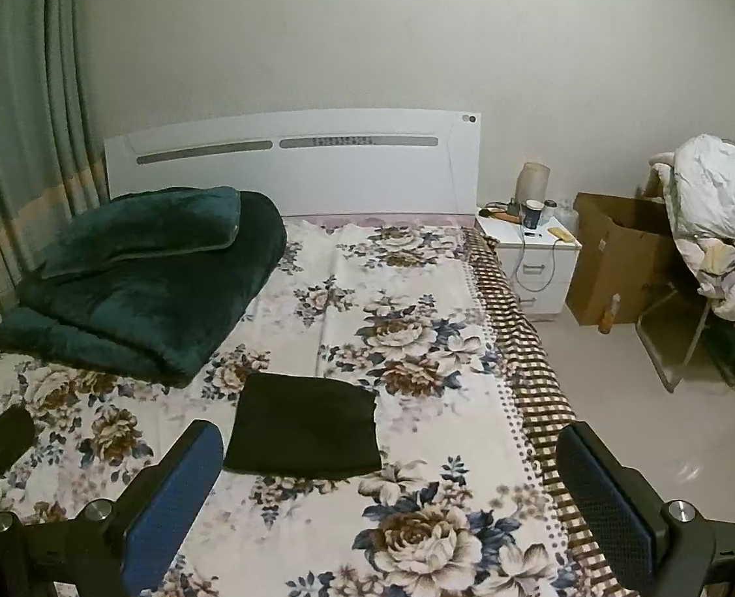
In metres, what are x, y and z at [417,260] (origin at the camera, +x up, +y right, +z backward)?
(0.138, 0.179, -1.438)

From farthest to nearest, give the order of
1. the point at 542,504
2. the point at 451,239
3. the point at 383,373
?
1. the point at 451,239
2. the point at 383,373
3. the point at 542,504

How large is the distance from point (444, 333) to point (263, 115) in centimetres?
120.8

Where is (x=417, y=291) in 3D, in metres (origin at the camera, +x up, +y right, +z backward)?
(0.023, 0.161, -1.292)

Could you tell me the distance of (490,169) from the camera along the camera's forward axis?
5.706 feet

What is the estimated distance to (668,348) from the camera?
1.602m

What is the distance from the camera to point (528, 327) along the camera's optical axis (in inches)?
44.92

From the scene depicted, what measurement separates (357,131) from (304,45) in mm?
453

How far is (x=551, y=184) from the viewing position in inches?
69.88

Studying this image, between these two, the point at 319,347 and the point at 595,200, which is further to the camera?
the point at 595,200

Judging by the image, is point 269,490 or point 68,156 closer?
point 269,490

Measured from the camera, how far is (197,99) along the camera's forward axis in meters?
1.513

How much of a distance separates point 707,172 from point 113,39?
8.724 feet

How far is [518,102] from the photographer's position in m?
1.537

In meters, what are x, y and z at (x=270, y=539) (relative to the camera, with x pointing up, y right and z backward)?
(-0.472, -0.197, -0.667)

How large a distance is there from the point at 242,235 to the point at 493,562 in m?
1.143

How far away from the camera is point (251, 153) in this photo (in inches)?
64.69

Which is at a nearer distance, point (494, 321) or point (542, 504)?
point (542, 504)

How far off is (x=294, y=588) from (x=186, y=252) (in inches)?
38.40

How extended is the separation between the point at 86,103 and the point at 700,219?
9.053 ft

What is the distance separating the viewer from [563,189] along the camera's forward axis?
5.859 ft

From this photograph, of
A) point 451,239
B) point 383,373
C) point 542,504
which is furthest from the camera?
point 451,239

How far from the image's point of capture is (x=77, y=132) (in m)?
1.357
